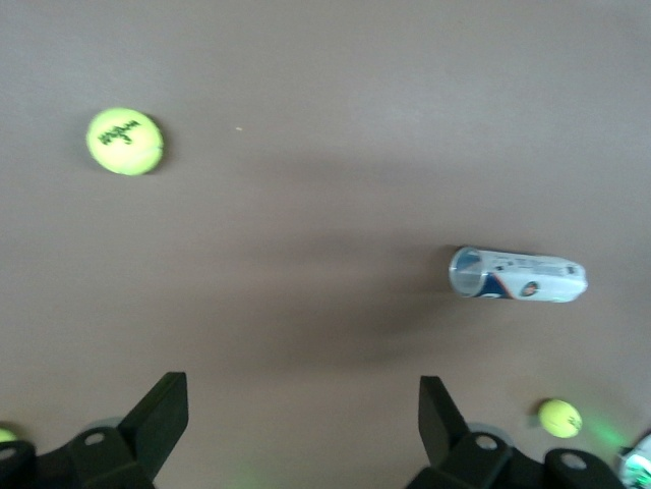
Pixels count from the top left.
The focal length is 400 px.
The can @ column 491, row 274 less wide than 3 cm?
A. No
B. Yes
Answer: A. No
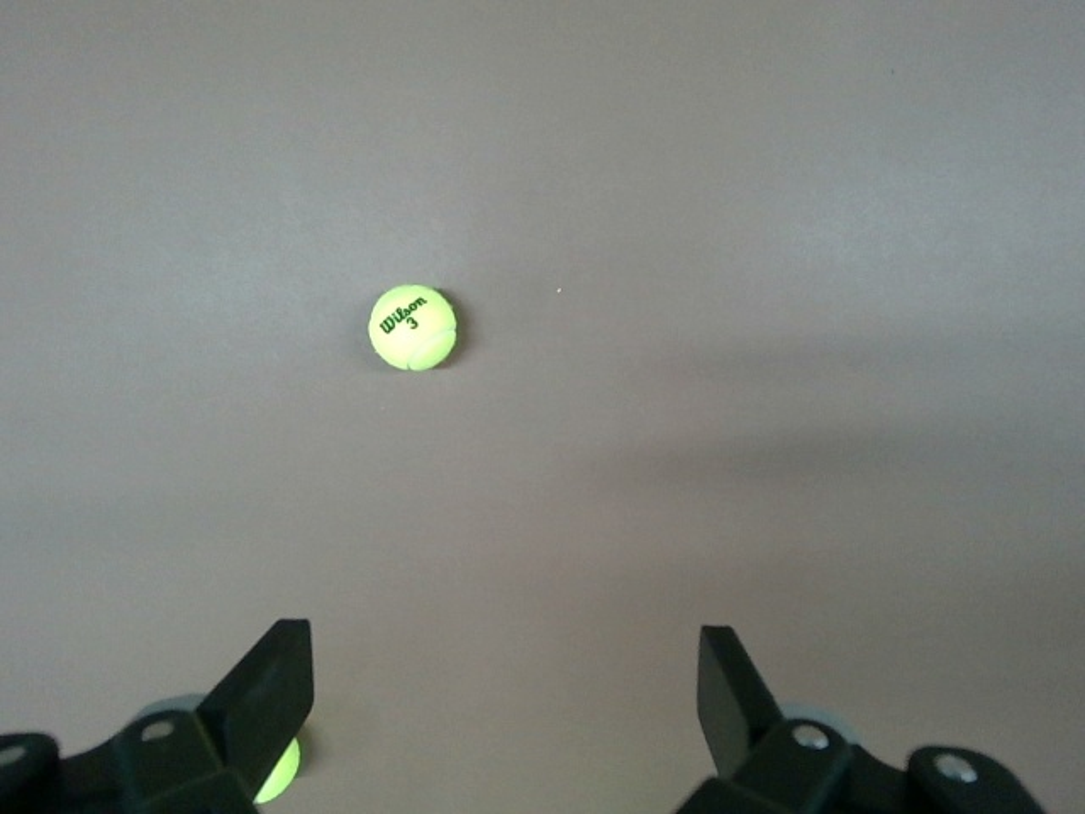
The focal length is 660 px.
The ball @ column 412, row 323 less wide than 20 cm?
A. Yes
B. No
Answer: A. Yes
